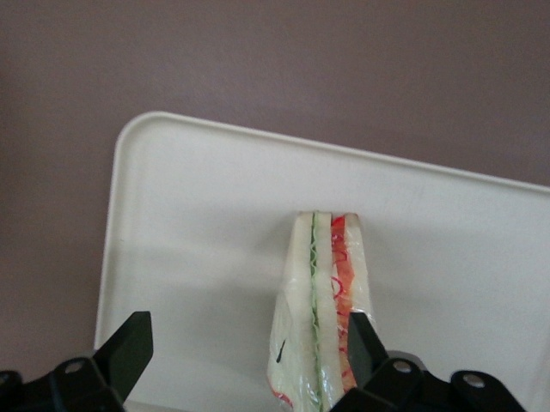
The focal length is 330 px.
What distance is there between the sandwich located at 315,318 and the cream tray located at 198,206? No need to be exact.
0.12 metres
Identify whichever of the cream tray located at 198,206 and the sandwich located at 315,318 lies farther from the camera.
The cream tray
Is it the case that the spot at 484,23 is closer to the camera than the spot at 239,378? (yes/no)
Yes
How far from the camera would you say the spot at 74,180 is? No need to be exact.
0.26 metres
